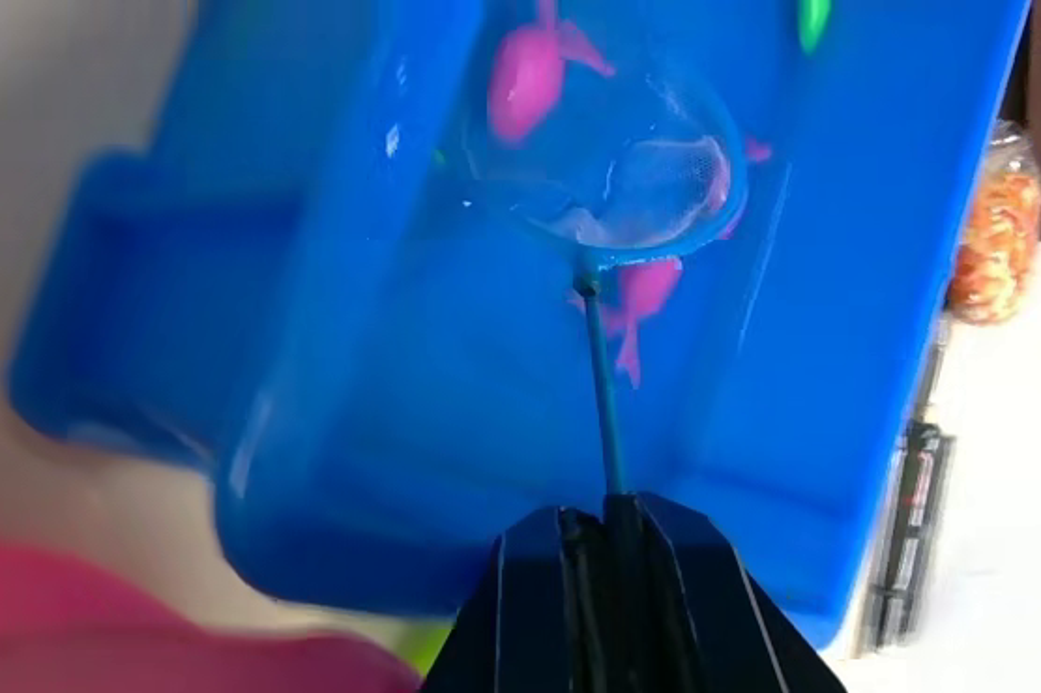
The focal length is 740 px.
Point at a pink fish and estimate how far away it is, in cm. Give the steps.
Position in the image: (536, 51)
Edge pixels: (502, 41), (557, 104)
Apparent size = √((557 − 502)² + (104 − 41)²) = 84 px
True size ≈ 1.7 cm
Distance from the camera = focal length × true size ÷ apparent size = 740 × 1.7 ÷ 84 = 15.0 cm
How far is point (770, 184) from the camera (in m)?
0.222
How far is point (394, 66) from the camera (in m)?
0.075
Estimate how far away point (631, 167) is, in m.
0.164
